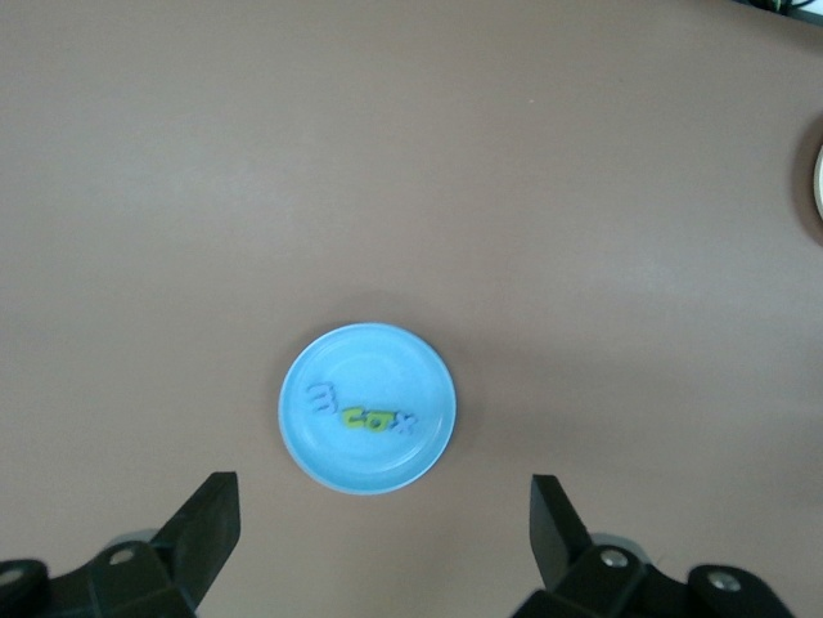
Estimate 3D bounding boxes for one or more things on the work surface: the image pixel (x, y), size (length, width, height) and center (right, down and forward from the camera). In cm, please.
- blue plate: [365, 408]; [19.9, 19.4, 1.9]; [-5.1, 11.6, 58.1] cm

